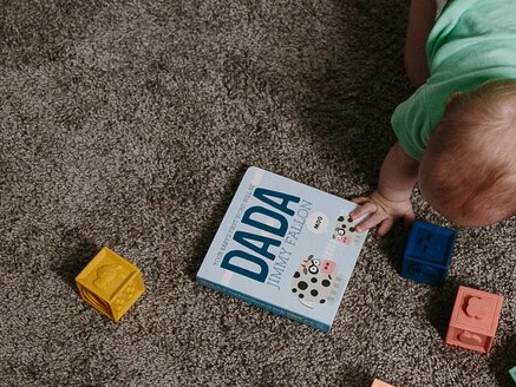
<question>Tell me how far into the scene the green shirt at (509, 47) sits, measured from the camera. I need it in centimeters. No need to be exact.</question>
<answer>107 centimeters</answer>
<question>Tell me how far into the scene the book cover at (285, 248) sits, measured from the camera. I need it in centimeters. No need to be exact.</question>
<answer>120 centimeters</answer>
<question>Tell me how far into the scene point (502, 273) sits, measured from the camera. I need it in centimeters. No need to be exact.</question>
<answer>123 centimeters</answer>
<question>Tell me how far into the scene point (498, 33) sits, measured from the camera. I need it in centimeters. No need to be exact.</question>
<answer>109 centimeters</answer>
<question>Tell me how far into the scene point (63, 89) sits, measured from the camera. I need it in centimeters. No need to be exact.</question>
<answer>130 centimeters</answer>
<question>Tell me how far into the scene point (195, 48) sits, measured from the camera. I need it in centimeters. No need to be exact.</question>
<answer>133 centimeters</answer>
